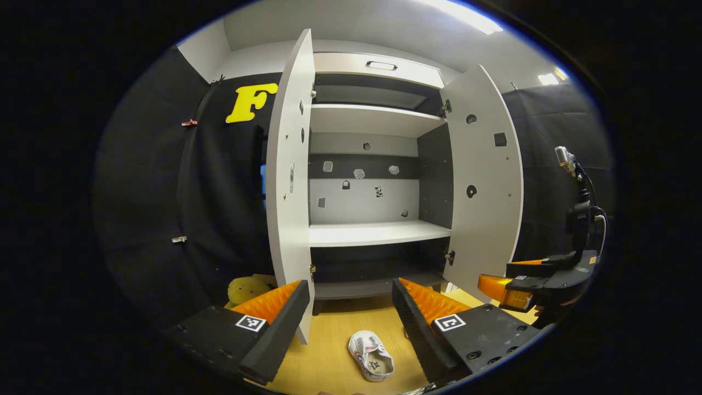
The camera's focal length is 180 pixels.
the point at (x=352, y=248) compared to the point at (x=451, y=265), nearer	point at (x=451, y=265)
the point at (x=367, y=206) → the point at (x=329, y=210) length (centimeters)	16
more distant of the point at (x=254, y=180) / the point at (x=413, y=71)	point at (x=254, y=180)
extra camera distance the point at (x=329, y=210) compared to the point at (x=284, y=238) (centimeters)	50
